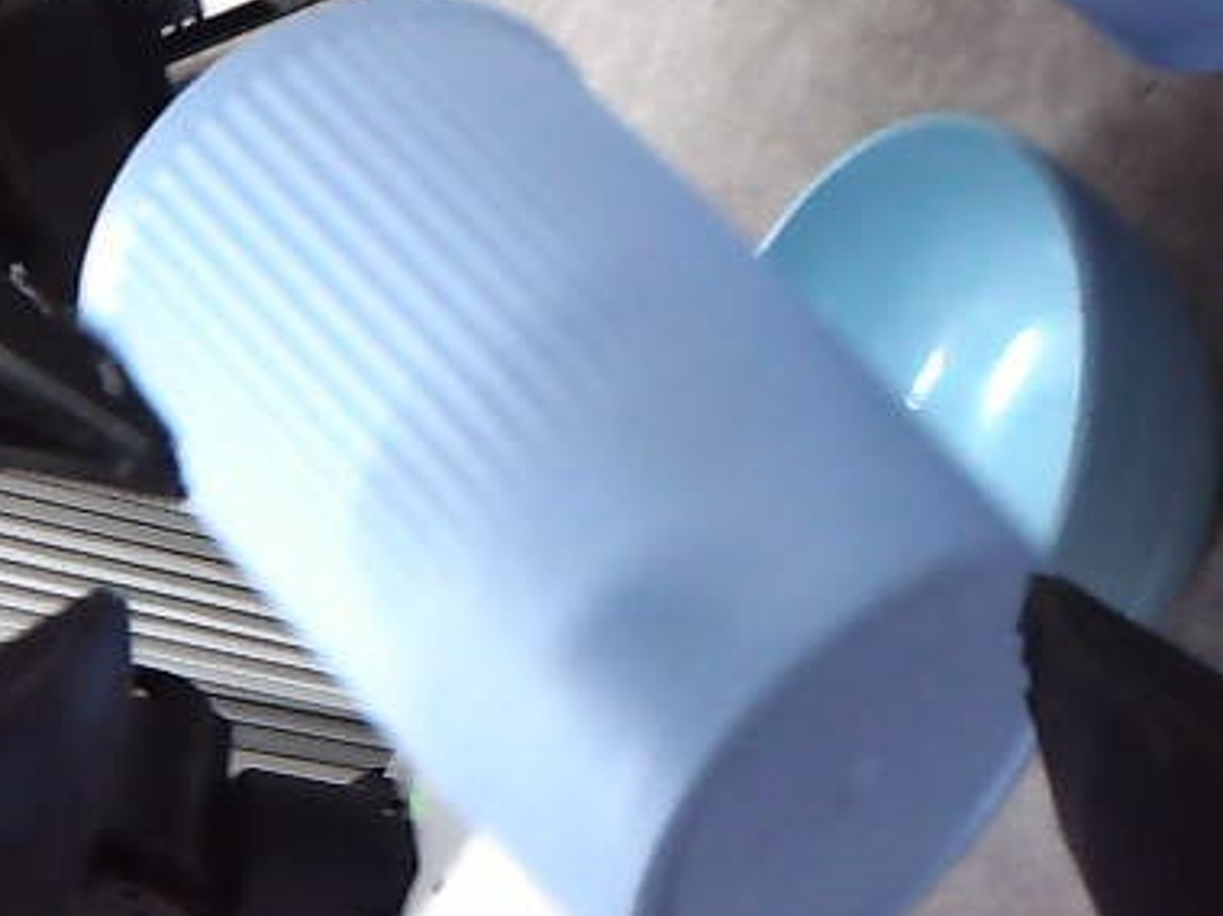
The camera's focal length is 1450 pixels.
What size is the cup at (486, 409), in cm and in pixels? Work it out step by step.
Physical size ≈ 12.5 cm
Endpoints: (190, 91), (931, 886)
Size in the image = √((931 - 190)² + (886 - 91)²) = 1087 px
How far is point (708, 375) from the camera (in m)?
0.150
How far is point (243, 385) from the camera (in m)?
0.161
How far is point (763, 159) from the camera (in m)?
0.447
